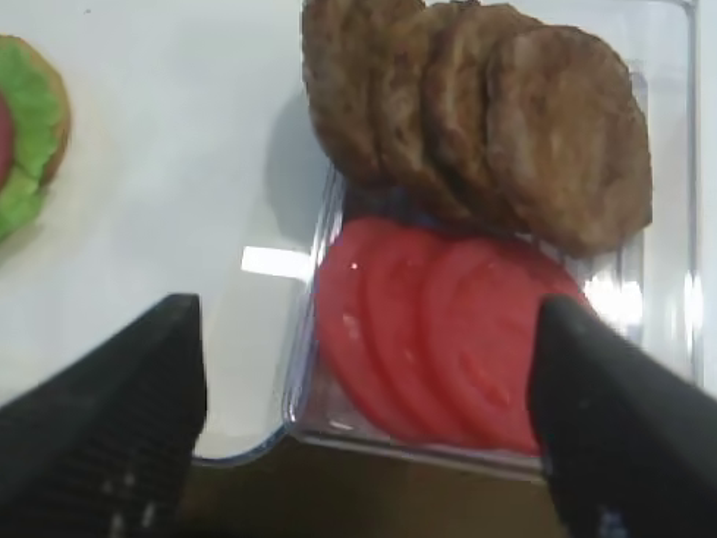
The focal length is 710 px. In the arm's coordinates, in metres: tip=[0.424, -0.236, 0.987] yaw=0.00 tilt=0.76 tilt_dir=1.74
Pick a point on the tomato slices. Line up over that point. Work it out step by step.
Tomato slices: at (447, 332)
Where the gripper would land: (421, 409)
Gap right in the image ≈ 0.009 m
Gap up in the image ≈ 0.026 m
Image right, in the arm's axes = (cos(yaw), sin(yaw)) = (cos(0.00), sin(0.00)) = (1.000, 0.000)
Image up, in the arm's axes = (-sin(yaw), cos(yaw)) = (0.000, 1.000)
Move = gap right × image right + gap up × image up = 0.009 × (1.000, 0.000) + 0.026 × (0.000, 1.000) = (0.009, 0.026) m
Goal = tip + move = (0.424, -0.236) + (0.009, 0.026) = (0.433, -0.210) m
Distance to move = √(0.009² + 0.026²) = 0.028 m
Already lined up (within 0.02 m)? 0.028 ≥ 0.02, so no
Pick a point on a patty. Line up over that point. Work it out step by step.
Patty: at (569, 137)
Where the gripper would land: (421, 409)
Gap right in the image ≈ 0.056 m
Gap up in the image ≈ 0.099 m
Image right, in the arm's axes = (cos(yaw), sin(yaw)) = (cos(0.00), sin(0.00)) = (1.000, 0.000)
Image up, in the arm's axes = (-sin(yaw), cos(yaw)) = (0.000, 1.000)
Move = gap right × image right + gap up × image up = 0.056 × (1.000, 0.000) + 0.099 × (0.000, 1.000) = (0.056, 0.099) m
Goal = tip + move = (0.424, -0.236) + (0.056, 0.099) = (0.480, -0.137) m
Distance to move = √(0.056² + 0.099²) = 0.114 m
Already lined up (within 0.02 m)? 0.114 ≥ 0.02, so no
